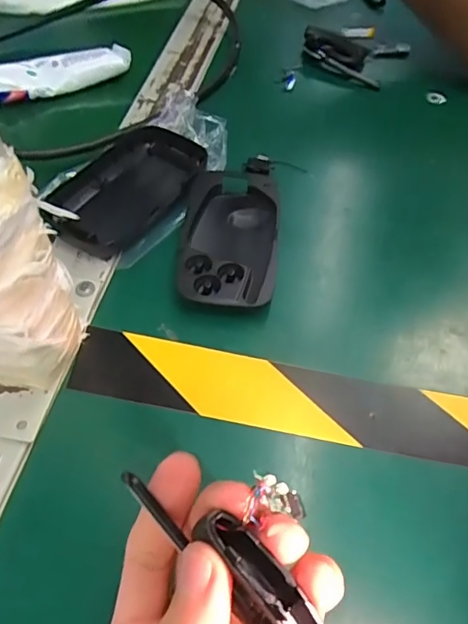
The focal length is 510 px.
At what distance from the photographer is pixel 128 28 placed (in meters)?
0.539

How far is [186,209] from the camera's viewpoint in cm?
32.0

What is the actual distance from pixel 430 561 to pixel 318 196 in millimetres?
467

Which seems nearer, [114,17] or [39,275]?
[39,275]

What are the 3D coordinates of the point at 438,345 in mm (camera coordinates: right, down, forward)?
(288, 46, 703)

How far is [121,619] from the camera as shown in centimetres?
16.2

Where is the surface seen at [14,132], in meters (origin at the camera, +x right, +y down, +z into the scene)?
(-0.172, -0.139, 0.430)

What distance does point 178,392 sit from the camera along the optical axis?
255 mm

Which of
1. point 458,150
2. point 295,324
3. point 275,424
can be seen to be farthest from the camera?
point 295,324

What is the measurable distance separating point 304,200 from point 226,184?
0.299 metres

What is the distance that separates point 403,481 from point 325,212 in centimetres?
44.6

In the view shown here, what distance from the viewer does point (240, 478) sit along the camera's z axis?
22.9 centimetres

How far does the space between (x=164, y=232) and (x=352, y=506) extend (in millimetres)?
188

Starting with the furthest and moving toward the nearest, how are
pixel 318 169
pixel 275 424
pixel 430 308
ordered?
pixel 430 308 → pixel 318 169 → pixel 275 424

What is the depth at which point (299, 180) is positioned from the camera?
0.592 metres

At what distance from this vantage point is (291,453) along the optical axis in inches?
9.25

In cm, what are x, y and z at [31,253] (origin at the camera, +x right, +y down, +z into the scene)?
(-7.8, -2.2, 20.6)

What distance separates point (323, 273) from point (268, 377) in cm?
46.1

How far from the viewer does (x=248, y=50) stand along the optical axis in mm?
470

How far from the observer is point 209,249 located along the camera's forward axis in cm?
30.2

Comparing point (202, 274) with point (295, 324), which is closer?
point (202, 274)

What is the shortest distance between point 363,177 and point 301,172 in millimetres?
68

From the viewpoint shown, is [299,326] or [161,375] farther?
[299,326]
